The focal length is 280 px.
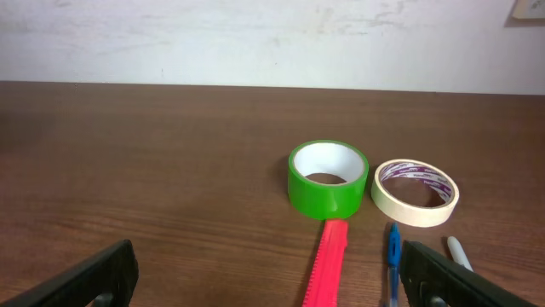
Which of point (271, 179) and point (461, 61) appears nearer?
point (271, 179)

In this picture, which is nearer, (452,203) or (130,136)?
(452,203)

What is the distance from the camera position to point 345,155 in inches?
13.42

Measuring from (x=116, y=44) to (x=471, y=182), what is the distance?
72.0 cm

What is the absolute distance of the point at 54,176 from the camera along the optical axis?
391 mm

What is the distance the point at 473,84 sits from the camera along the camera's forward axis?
55.9 cm

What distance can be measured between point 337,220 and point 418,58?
422 mm

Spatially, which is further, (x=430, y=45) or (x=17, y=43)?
(x=17, y=43)

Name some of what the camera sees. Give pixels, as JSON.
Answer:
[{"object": "green roll", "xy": [328, 178]}]

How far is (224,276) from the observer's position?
0.854 ft

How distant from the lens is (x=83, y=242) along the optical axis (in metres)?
0.297

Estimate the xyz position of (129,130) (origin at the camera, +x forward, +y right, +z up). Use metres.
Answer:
(0.488, -0.249, 0.038)

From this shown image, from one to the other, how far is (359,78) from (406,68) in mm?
93

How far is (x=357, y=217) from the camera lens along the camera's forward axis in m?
0.313

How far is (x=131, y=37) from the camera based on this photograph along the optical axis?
0.603 meters

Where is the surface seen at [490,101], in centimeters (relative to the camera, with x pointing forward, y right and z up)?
(53.4, 43.1, 9.9)

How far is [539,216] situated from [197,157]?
430 mm

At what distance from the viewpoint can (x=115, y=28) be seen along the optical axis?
0.596m
